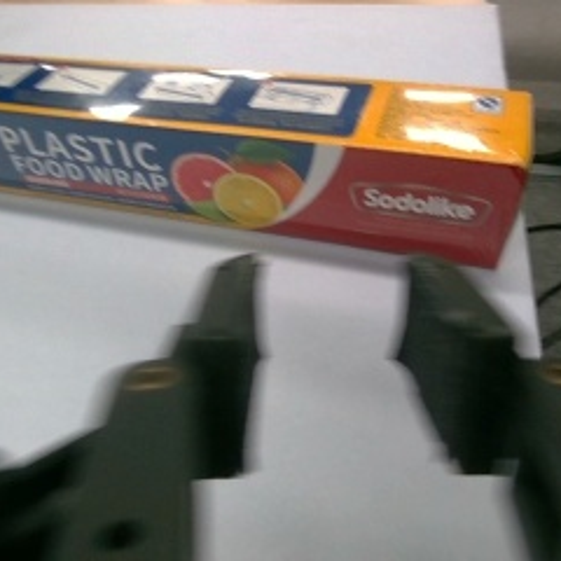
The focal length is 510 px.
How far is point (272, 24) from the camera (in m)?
0.40
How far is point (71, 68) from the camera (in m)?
0.25
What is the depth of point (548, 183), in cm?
126.2
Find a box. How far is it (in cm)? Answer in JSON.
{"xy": [370, 164], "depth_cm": 19.1}
